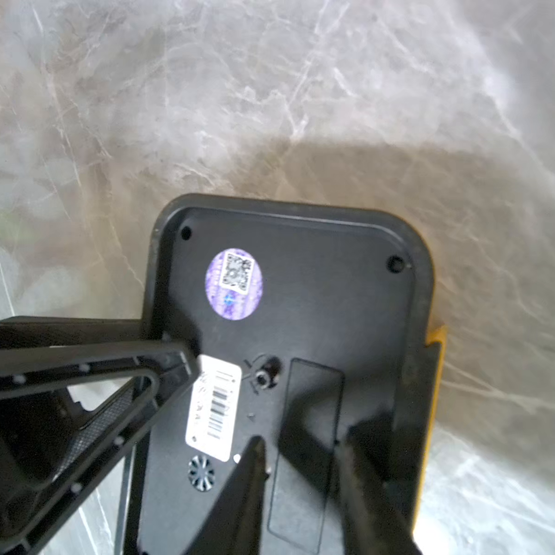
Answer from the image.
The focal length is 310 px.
- How far am I from the round purple sticker, measured at the fingertips (metres)? Leave out the unit.
= 0.056
